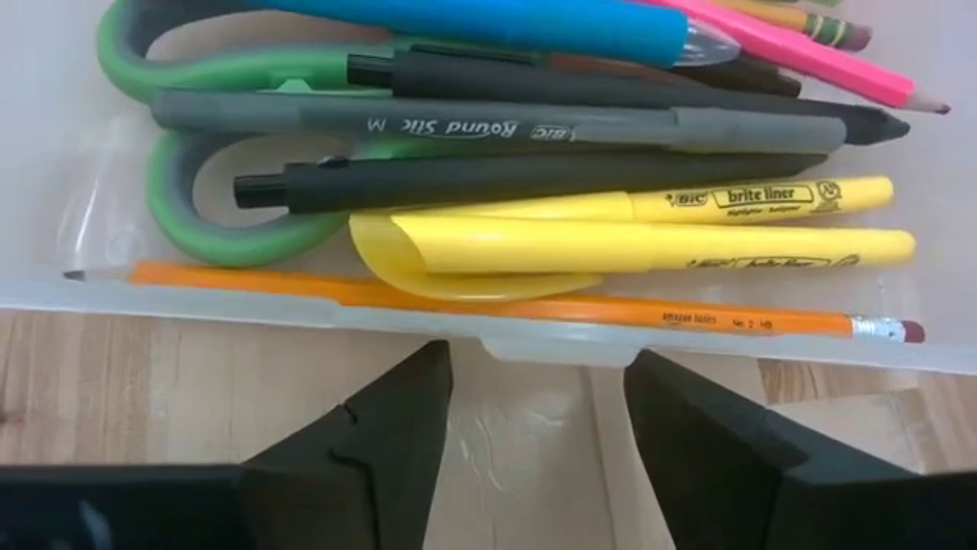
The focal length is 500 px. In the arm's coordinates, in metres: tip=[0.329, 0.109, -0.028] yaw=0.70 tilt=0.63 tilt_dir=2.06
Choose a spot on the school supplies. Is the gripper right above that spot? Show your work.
School supplies: at (504, 145)
Going straight down, the gripper lands at: (521, 368)
Offset right in the image ~ -0.009 m
Offset up in the image ~ 0.045 m
Image right, in the arm's axes = (cos(yaw), sin(yaw)) = (cos(0.70), sin(0.70)) = (0.765, 0.644)
Image up, in the arm's axes = (-sin(yaw), cos(yaw)) = (-0.644, 0.765)
Move = offset right * image right + offset up * image up = -0.009 * (0.765, 0.644) + 0.045 * (-0.644, 0.765) = (-0.036, 0.029) m
New position = tip + move = (0.329, 0.109) + (-0.036, 0.029) = (0.293, 0.138) m
Length of the move = sqrt((-0.036)**2 + 0.029**2) = 0.046 m
Lined up (within 0.02 m)? 0.046 >= 0.02, so no
